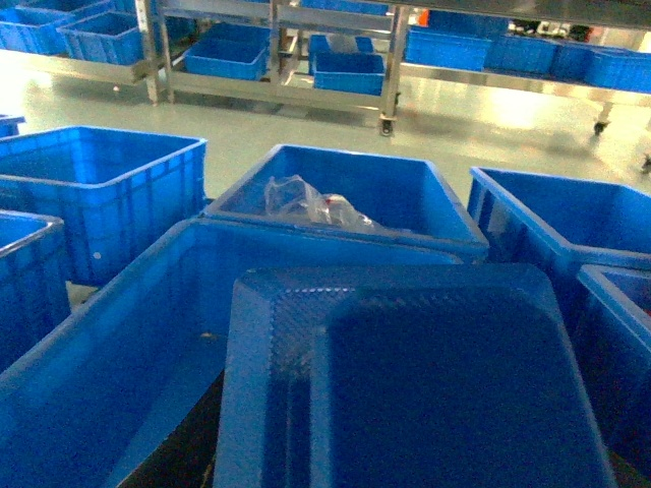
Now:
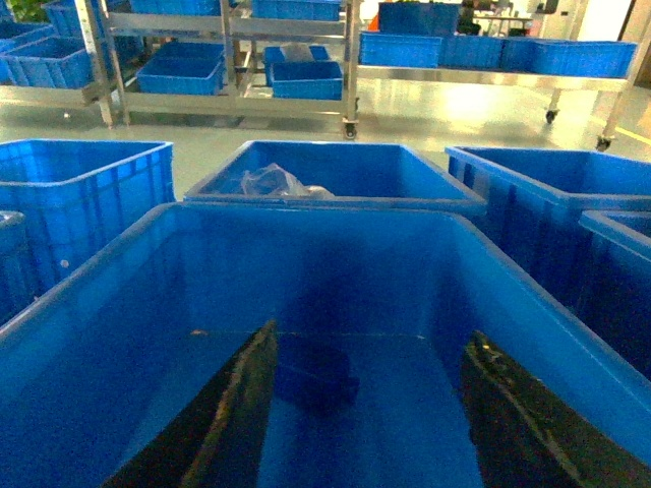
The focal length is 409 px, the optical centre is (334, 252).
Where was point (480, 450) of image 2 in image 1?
on the gripper
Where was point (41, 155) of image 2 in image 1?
[87, 141]
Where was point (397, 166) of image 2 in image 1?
[419, 184]
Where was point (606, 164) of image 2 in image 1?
[636, 203]
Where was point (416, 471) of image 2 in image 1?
out of view
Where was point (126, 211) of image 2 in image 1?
[157, 207]
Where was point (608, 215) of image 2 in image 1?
[607, 272]
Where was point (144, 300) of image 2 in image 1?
[159, 311]
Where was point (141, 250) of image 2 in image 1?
[160, 268]
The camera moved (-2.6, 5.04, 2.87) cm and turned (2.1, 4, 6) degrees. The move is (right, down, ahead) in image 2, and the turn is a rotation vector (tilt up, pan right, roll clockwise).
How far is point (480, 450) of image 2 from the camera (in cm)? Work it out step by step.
Same point in image 1: it moves with the camera, so can't triangulate
Estimated depth: about 8.8 cm
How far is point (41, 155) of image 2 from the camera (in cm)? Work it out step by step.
Same point in image 1: (87, 141)
Lens distortion: small
Corrected for the turn = (87, 141) rotated by (-2.1, -4, -6) degrees = (38, 181)
Parallax in y = 181 - 155 = 26 px
Pixels from centre = 181 - 252 = -71 px
Depth = (focal length * move down - pixels from centre * move ahead) / parallax = (409 * 5.04 - (-71) * 2.87) / 26 = (2061.36 - (-203.77)) / 26 = 2265.13 / 26 = 87.1 cm
